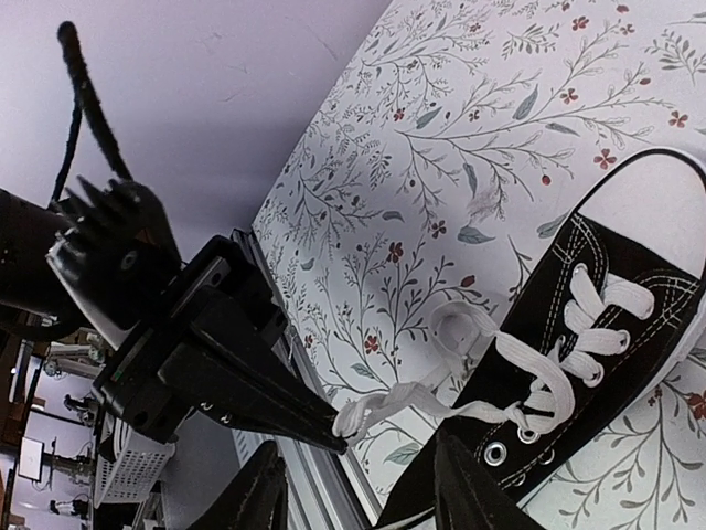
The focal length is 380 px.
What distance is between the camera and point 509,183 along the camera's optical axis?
240mm

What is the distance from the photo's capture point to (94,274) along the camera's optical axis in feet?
0.28

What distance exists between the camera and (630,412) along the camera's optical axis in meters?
0.14

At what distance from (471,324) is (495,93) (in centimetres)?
18.9

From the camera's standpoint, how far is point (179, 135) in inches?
22.58

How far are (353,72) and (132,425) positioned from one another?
533 millimetres

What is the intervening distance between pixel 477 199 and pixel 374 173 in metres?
0.14

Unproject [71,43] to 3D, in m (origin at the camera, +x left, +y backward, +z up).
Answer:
(0.105, -0.095, 0.081)

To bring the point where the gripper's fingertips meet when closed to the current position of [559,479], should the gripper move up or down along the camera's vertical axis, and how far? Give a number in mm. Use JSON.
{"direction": "down", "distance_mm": 56}

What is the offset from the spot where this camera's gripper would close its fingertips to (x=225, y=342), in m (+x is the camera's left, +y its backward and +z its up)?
(0.053, -0.049, 0.020)

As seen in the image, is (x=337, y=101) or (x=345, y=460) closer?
(x=345, y=460)

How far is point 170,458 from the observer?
0.60 metres

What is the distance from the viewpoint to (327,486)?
27.2 centimetres

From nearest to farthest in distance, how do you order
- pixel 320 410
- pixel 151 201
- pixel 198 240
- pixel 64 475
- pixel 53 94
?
pixel 151 201, pixel 320 410, pixel 53 94, pixel 198 240, pixel 64 475

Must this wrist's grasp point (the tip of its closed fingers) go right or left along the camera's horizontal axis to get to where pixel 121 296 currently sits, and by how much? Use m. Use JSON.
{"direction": "left", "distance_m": 0.074}

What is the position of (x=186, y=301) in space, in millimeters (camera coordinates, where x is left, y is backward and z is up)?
(74, -154, -17)

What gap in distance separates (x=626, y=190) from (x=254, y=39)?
1.977 ft

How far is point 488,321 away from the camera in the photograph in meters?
0.19

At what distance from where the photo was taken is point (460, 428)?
0.17 metres

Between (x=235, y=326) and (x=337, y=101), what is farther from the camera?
(x=337, y=101)

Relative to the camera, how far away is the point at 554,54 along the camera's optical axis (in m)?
0.23

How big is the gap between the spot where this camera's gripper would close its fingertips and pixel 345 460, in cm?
20.3

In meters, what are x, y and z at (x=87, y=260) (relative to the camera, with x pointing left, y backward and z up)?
(0.069, -0.081, 0.001)

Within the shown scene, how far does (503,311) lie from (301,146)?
444mm

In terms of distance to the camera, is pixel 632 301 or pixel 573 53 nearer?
pixel 632 301

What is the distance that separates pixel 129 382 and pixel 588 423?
19.1cm

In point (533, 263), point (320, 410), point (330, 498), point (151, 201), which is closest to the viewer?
point (151, 201)
